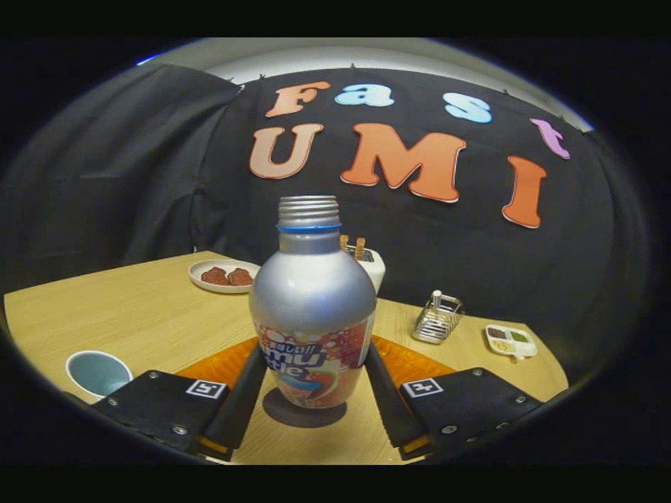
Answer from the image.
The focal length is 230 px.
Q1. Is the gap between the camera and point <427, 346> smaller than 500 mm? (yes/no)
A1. yes

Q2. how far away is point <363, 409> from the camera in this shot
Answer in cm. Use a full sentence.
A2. The distance from the camera to point <363, 409> is 21.0 cm.

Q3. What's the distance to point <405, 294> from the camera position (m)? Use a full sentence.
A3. The depth of point <405, 294> is 0.679 m.

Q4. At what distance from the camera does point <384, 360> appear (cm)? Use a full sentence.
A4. Along the camera's viewing axis, point <384, 360> is 11.0 cm out.

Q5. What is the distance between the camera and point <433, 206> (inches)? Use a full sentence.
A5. The estimated depth of point <433, 206> from the camera is 24.3 in.

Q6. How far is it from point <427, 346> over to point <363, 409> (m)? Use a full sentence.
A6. The vector from point <427, 346> to point <363, 409> has a length of 0.237 m.

